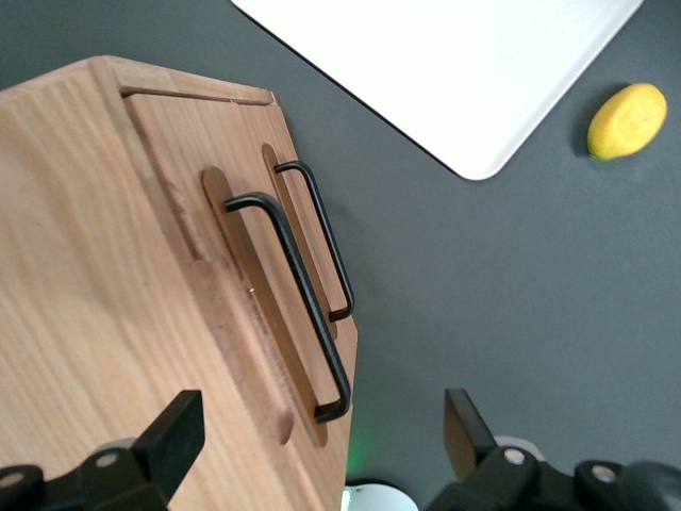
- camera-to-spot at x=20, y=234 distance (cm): 19.6
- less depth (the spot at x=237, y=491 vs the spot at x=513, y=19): spot at x=237, y=491
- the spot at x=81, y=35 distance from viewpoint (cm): 48.0
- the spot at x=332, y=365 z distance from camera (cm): 27.1
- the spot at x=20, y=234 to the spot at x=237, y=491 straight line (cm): 18.1
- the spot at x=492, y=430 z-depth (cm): 61.5
